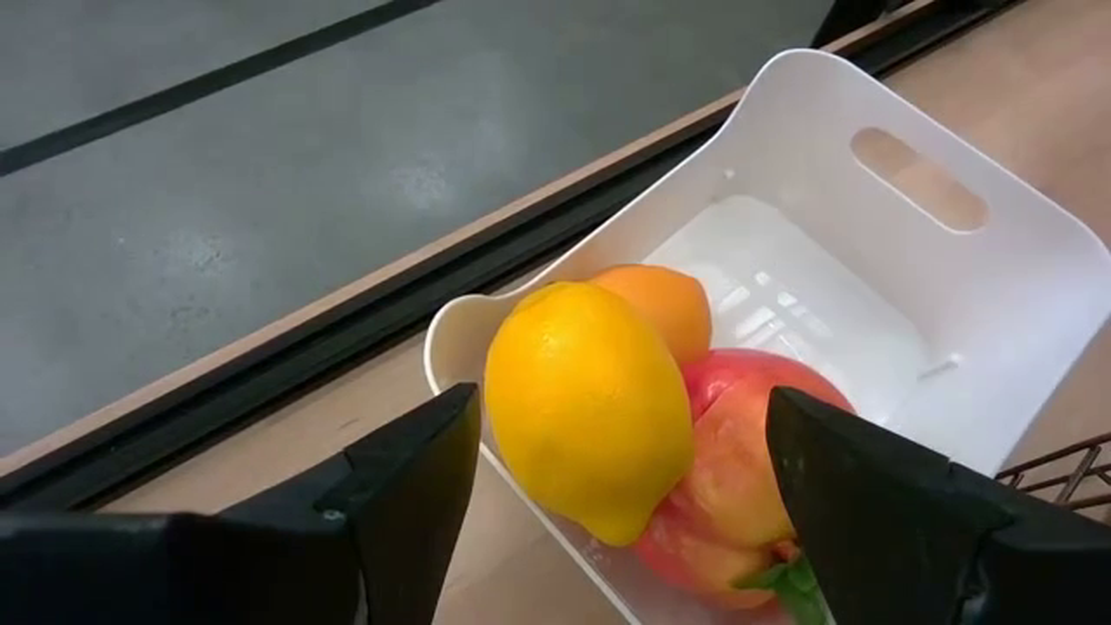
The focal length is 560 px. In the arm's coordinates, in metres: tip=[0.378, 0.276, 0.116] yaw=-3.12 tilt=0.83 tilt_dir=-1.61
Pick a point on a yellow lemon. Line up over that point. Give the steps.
Yellow lemon: at (589, 408)
Going straight down, the gripper lands at: (599, 446)
Offset right in the image ≈ -0.002 m
Offset up in the image ≈ 0.008 m
Image right, in the arm's axes = (cos(yaw), sin(yaw)) = (cos(-3.12), sin(-3.12)) = (-1.000, -0.022)
Image up, in the arm's axes = (-sin(yaw), cos(yaw)) = (0.022, -1.000)
Move = offset right * image right + offset up * image up = -0.002 * (-1.000, -0.022) + 0.008 * (0.022, -1.000) = (0.002, -0.008) m
New position = tip + move = (0.378, 0.276) + (0.002, -0.008) = (0.380, 0.268) m
Distance to move = sqrt(0.002^2 + (-0.008)^2) = 0.008 m
Lined up already (within 0.02 m)? 0.008 < 0.02, so yes
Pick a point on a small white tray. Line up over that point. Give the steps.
Small white tray: at (903, 330)
Going straight down, the gripper lands at: (599, 446)
Offset right in the image ≈ 0.156 m
Offset up in the image ≈ 0.080 m
Image right, in the arm's axes = (cos(yaw), sin(yaw)) = (cos(-3.12), sin(-3.12)) = (-1.000, -0.022)
Image up, in the arm's axes = (-sin(yaw), cos(yaw)) = (0.022, -1.000)
Move = offset right * image right + offset up * image up = 0.156 * (-1.000, -0.022) + 0.080 * (0.022, -1.000) = (-0.154, -0.083) m
New position = tip + move = (0.378, 0.276) + (-0.154, -0.083) = (0.224, 0.193) m
Distance to move = sqrt((-0.154)^2 + (-0.083)^2) = 0.175 m
Lined up already (within 0.02 m)? 0.175 >= 0.02, so no
